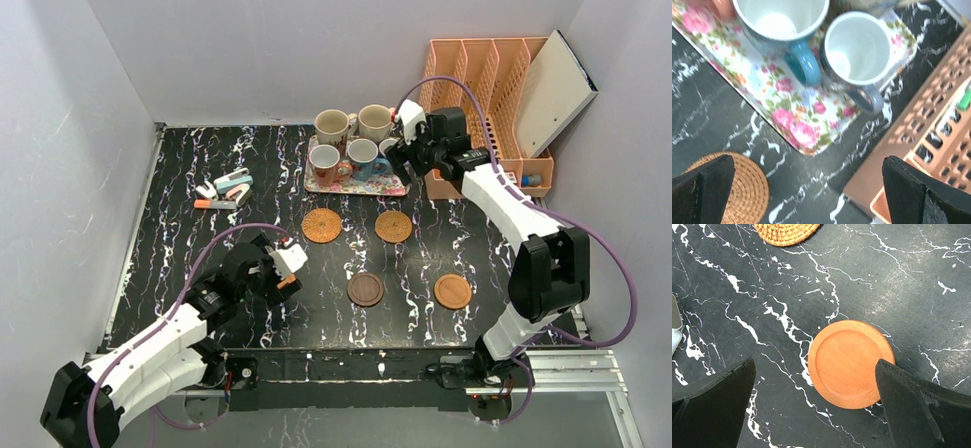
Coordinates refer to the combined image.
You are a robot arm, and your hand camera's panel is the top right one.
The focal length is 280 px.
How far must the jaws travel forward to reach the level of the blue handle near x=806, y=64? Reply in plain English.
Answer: Ignoring sideways offset, the blue handle near x=806, y=64 is ahead of the fingertips along the approach axis by 12 cm.
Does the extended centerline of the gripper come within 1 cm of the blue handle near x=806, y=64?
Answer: no
